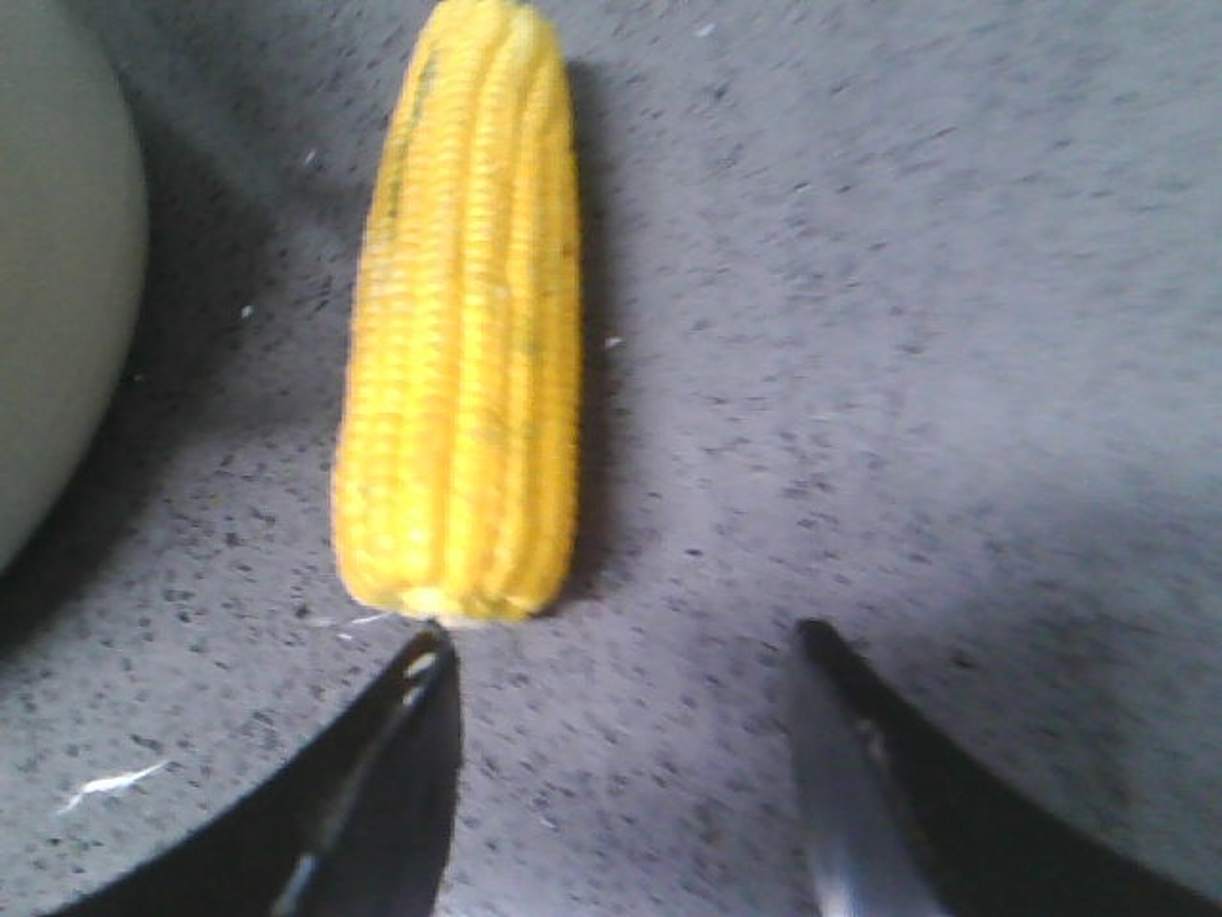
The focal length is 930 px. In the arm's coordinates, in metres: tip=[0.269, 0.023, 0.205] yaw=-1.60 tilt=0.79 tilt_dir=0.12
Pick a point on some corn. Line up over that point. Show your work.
Corn: at (455, 453)
Where the gripper would land: (691, 759)
Gap right in the image ≈ -0.038 m
Gap up in the image ≈ 0.054 m
Image right, in the arm's axes = (cos(yaw), sin(yaw)) = (cos(-1.60), sin(-1.60)) = (-0.029, -1.000)
Image up, in the arm's axes = (-sin(yaw), cos(yaw)) = (1.000, -0.029)
Move = gap right * image right + gap up * image up = -0.038 * (-0.029, -1.000) + 0.054 * (1.000, -0.029) = (0.055, 0.036) m
Target = tip + move = (0.269, 0.023) + (0.055, 0.036) = (0.324, 0.059) m
Distance to move = sqrt(0.055^2 + 0.036^2) = 0.066 m
Already lined up (within 0.02 m)? 0.066 >= 0.02, so no
